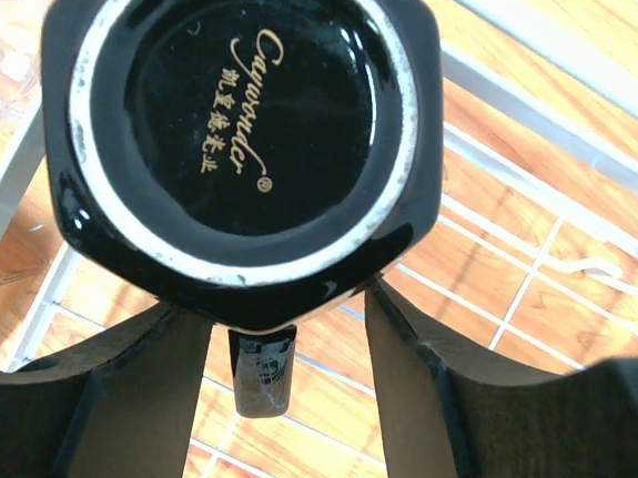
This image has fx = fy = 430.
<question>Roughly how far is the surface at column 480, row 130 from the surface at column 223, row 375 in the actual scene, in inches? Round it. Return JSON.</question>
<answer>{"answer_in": 7}</answer>
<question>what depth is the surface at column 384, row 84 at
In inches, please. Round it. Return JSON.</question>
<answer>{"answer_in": 3}</answer>
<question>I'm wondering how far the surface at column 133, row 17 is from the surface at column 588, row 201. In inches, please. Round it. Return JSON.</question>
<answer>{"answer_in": 9}</answer>
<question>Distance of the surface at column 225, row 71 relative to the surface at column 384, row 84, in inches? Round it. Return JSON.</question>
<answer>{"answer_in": 1}</answer>
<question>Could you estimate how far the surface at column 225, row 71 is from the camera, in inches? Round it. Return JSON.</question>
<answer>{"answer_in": 3}</answer>
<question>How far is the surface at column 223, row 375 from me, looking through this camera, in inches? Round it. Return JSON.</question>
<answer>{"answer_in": 9}</answer>
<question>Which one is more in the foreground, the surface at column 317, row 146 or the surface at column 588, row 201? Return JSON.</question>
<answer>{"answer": "surface at column 317, row 146"}</answer>
